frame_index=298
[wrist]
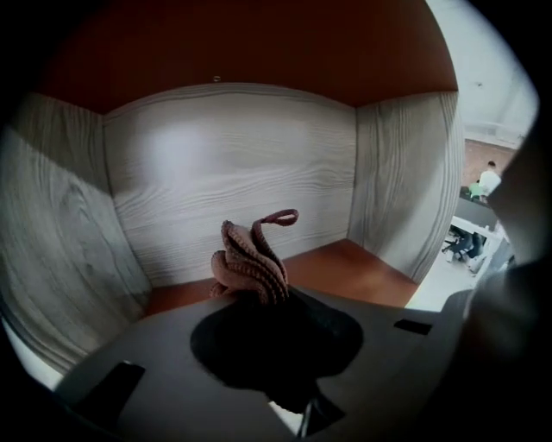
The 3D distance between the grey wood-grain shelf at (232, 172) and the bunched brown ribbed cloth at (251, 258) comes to 0.084 m.
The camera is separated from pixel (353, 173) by 0.167 m.
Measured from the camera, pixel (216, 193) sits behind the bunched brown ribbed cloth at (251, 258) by 0.032 m.
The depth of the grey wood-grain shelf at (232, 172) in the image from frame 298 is 0.119 m.
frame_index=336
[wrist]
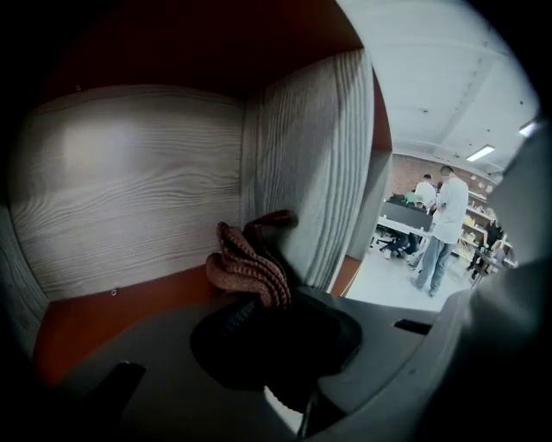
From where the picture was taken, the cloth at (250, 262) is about 0.086 m away.
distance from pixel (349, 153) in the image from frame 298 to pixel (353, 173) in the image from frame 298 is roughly 0.030 m
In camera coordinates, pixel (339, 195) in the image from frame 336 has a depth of 0.071 m.
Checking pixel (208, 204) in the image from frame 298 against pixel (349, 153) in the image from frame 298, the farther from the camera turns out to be pixel (349, 153) in the image from frame 298.
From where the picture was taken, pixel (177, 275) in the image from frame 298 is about 0.132 m away.
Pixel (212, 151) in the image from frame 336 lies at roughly 0.122 m from the camera.
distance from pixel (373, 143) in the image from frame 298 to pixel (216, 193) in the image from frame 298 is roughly 0.198 m
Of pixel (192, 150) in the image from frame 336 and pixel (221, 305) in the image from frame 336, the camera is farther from pixel (192, 150) in the image from frame 336.
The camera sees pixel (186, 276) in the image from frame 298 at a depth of 0.137 m.
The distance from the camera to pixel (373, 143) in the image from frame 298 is 0.129 m.
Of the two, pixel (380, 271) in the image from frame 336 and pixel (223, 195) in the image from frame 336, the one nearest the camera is pixel (223, 195) in the image from frame 336.
